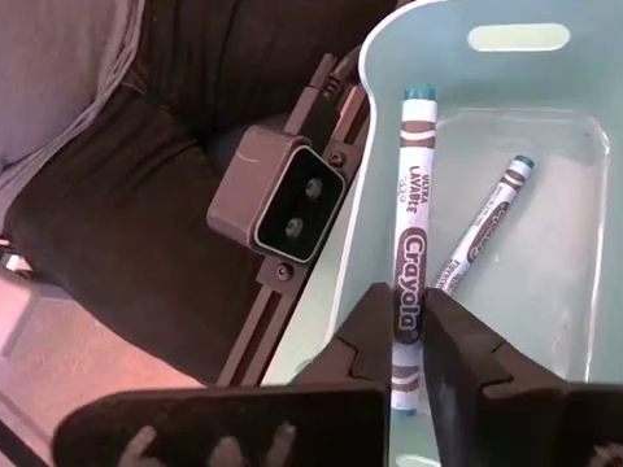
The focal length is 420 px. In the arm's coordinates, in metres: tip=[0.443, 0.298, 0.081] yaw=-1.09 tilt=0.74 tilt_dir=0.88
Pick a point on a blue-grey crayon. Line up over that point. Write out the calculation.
Blue-grey crayon: at (409, 247)
Where the gripper would land: (452, 330)
Gap right in the image ≈ 0.002 m
Gap up in the image ≈ 0.013 m
Image right, in the arm's axes = (cos(yaw), sin(yaw)) = (cos(-1.09), sin(-1.09)) = (0.462, -0.887)
Image up, in the arm's axes = (-sin(yaw), cos(yaw)) = (0.887, 0.462)
Move = gap right · image right + gap up · image up = 0.002 · (0.462, -0.887) + 0.013 · (0.887, 0.462) = (0.012, 0.004) m
Goal = tip + move = (0.443, 0.298) + (0.012, 0.004) = (0.455, 0.302) m
Distance to move = √(0.012² + 0.004²) = 0.013 m
Already lined up (within 0.02 m)? 0.013 < 0.02, so yes
